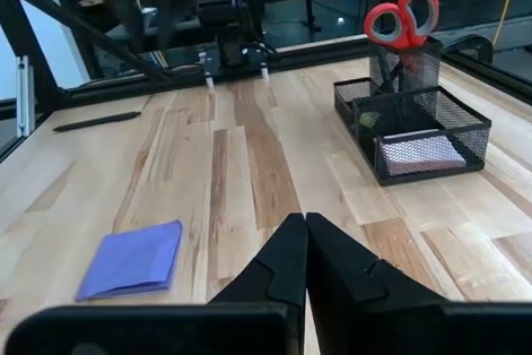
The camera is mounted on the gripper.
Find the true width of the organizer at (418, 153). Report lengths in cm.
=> 14.2 centimetres.
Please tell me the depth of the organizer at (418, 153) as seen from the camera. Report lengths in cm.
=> 35.9 centimetres.
